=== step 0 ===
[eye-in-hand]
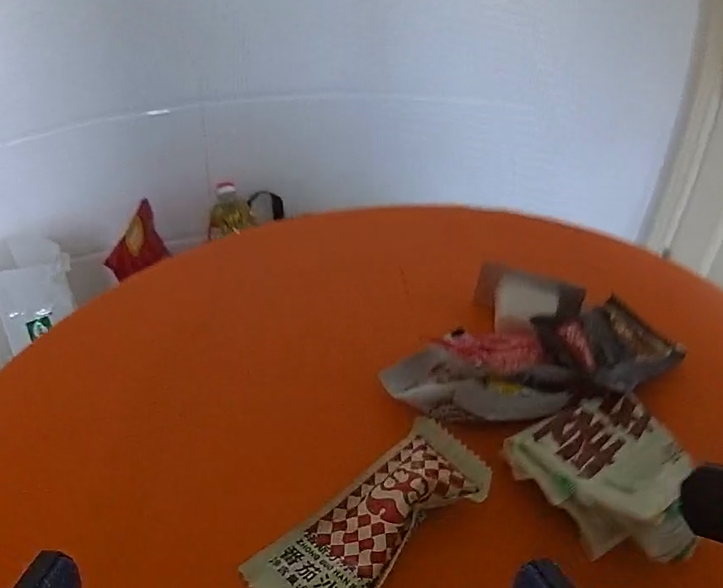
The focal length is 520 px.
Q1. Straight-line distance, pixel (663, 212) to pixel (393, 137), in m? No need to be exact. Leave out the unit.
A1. 0.65

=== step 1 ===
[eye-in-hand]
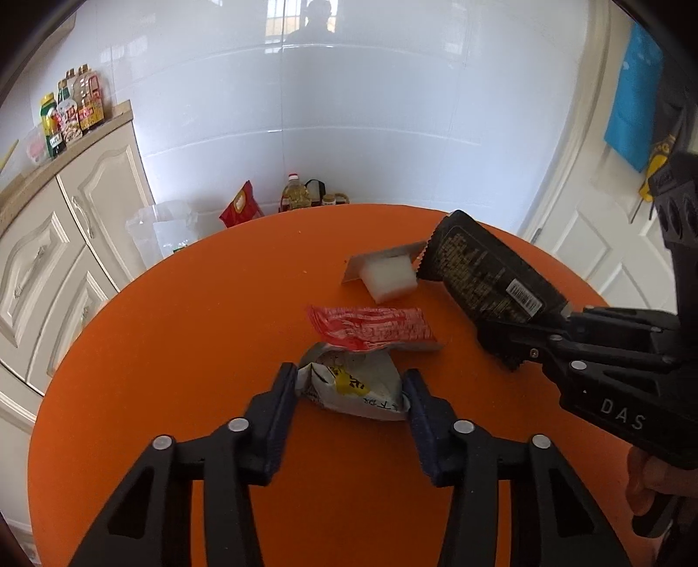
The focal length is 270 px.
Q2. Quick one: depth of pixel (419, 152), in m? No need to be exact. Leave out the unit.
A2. 0.65

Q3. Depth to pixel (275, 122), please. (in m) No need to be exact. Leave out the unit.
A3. 0.60

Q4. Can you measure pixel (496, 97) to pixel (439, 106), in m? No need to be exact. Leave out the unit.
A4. 0.16

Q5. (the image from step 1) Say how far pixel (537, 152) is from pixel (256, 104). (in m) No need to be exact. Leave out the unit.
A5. 0.80

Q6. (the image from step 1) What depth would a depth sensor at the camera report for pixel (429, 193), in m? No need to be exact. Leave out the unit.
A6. 0.75

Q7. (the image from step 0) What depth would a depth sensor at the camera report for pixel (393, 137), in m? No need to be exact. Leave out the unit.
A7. 0.99

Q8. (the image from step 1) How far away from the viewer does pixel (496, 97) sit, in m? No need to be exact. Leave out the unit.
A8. 0.48

